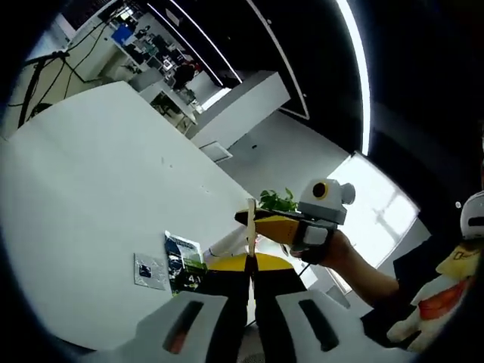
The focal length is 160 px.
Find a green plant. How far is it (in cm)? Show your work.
Pixel: (271, 202)
Endpoints: (260, 199), (292, 199)
Size in the image = 292 - 260 = 32 px
True size ≈ 25.1 cm
Distance from the camera = focal length * true size / size in the image = 160 * 25.1 / 32 = 125.5 cm
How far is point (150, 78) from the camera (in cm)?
140.8
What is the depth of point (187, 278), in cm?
27.6
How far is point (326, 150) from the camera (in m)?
2.894
